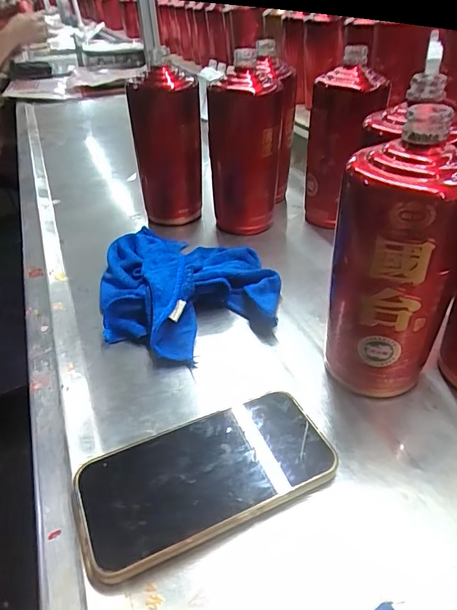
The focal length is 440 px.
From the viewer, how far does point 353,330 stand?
308 millimetres

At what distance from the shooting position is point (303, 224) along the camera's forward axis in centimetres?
57.8

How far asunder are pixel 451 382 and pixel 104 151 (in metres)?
1.227

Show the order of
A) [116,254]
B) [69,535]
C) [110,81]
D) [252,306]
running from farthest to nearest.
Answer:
[110,81] > [116,254] > [252,306] > [69,535]

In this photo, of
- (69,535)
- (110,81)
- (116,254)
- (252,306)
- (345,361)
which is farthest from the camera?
(110,81)

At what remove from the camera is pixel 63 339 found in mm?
403

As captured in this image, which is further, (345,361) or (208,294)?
(208,294)

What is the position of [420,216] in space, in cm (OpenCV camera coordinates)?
(10.3, -4.7, 23.6)

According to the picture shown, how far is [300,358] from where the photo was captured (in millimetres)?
421

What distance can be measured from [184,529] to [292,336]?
0.205 meters

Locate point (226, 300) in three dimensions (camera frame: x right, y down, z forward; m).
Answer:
(-0.002, -0.005, 0.433)

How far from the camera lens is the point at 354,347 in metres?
0.314

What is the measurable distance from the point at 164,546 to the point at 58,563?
0.061 metres

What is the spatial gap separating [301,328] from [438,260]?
0.168 m

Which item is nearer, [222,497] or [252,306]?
[222,497]

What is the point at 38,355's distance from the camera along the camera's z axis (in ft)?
1.252

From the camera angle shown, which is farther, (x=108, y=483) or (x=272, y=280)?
(x=272, y=280)

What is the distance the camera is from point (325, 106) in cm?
46.4

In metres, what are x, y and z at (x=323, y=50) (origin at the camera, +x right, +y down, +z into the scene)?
(0.172, -0.461, 0.803)

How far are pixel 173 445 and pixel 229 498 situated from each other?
5.4 centimetres

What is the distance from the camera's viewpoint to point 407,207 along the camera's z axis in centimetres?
23.6

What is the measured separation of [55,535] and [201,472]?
92 millimetres

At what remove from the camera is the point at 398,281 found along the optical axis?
0.869 feet
